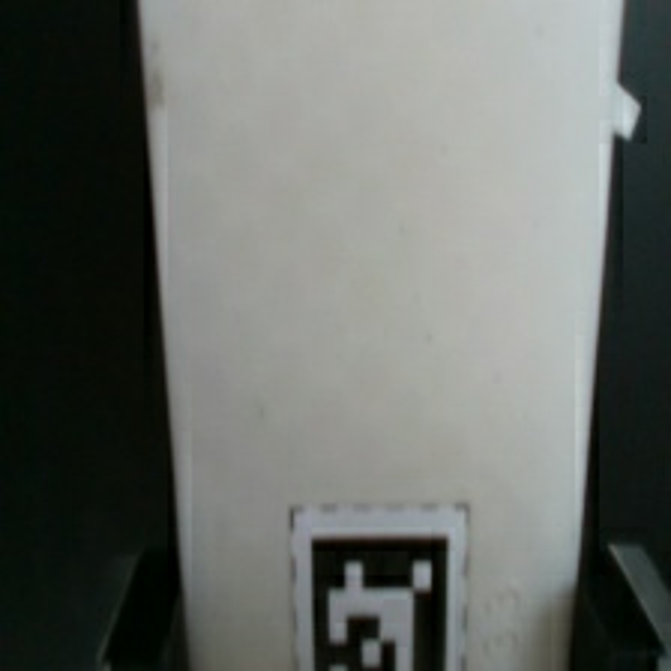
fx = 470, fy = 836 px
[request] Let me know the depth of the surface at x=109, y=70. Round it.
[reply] 22 cm
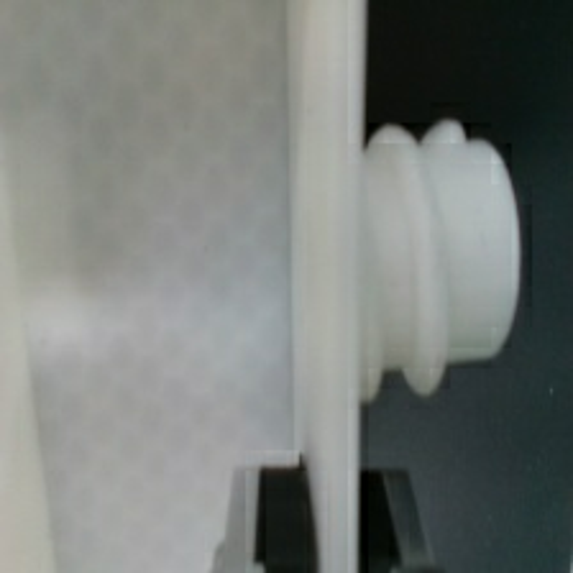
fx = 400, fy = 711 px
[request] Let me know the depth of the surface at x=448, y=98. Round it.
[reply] 10 cm
